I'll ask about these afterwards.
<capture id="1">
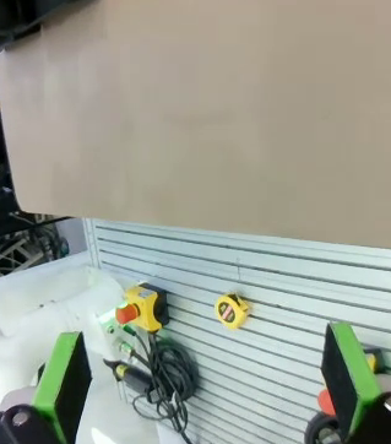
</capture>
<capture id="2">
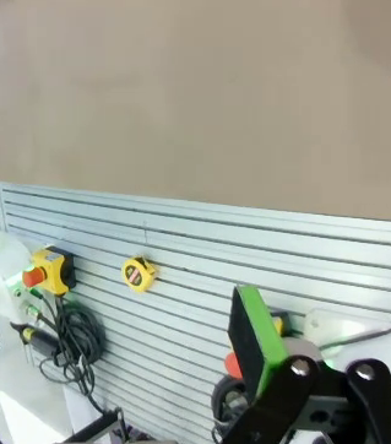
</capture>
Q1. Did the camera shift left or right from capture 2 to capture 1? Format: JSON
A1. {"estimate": "left"}

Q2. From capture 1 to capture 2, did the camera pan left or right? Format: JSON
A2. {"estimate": "right"}

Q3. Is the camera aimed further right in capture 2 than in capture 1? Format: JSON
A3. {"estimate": "yes"}

